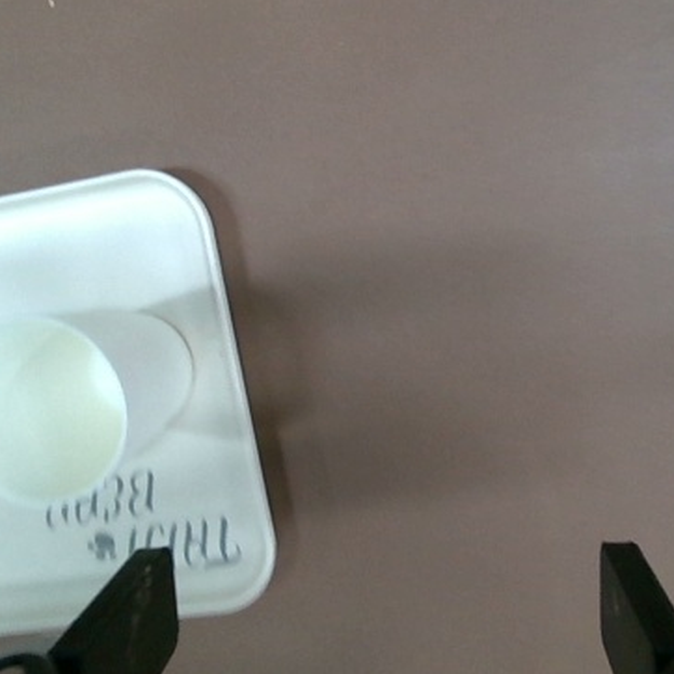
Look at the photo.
Operator: State whether the tray @ (21, 254) appears left or right of the gripper.
Robot: Left
Operator: depth from camera for the cup @ (36, 408)
Round it.
Robot: Around 33 centimeters
Operator: how far till the fingertips are even with the tray @ (21, 254)
Round it.
Robot: Around 21 centimeters
Operator: Is it a move to the right to line the TCP up with the cup @ (36, 408)? Reply YES or NO.
Robot: NO
